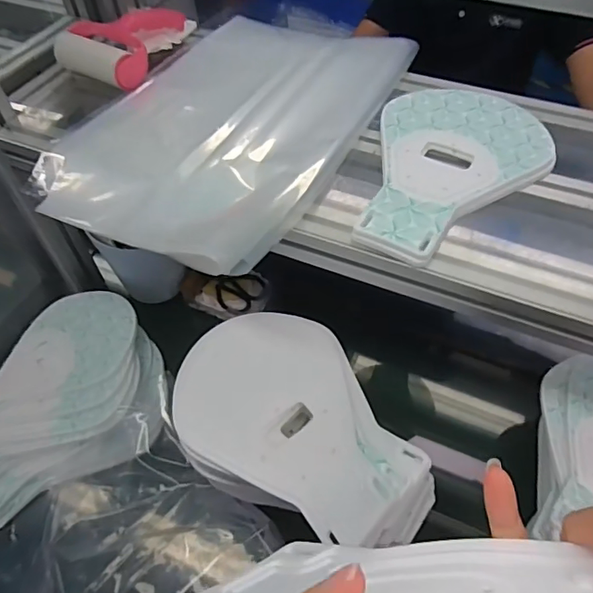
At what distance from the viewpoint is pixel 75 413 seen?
2.044 ft

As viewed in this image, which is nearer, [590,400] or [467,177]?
[467,177]

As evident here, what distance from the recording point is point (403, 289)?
0.459 m

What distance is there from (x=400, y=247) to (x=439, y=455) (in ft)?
2.596

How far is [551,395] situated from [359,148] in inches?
13.99

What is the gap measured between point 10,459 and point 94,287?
27.6 cm

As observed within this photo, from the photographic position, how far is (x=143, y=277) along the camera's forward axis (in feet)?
2.478

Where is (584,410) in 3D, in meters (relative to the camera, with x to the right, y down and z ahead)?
(0.322, 0.127, 0.558)

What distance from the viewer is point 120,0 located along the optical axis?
0.668 metres

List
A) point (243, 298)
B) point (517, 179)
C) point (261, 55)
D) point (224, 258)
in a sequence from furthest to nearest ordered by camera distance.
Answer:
1. point (243, 298)
2. point (261, 55)
3. point (517, 179)
4. point (224, 258)

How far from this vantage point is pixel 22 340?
699mm

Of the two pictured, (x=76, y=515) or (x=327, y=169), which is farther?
(x=76, y=515)

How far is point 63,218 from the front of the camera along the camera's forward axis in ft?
1.606

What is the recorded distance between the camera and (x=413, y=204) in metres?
0.448

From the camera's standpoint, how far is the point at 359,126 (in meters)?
0.532

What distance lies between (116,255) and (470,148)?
1.626 ft

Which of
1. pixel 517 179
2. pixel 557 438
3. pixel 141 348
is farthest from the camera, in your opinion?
pixel 141 348

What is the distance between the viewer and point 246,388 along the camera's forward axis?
514mm

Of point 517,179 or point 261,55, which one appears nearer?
point 517,179

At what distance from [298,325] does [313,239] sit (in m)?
0.124

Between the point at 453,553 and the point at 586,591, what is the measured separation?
5.1 centimetres

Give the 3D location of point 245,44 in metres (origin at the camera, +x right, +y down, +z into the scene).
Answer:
(-0.064, -0.318, 0.629)

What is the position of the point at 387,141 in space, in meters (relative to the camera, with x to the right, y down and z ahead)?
(0.093, -0.157, 0.508)
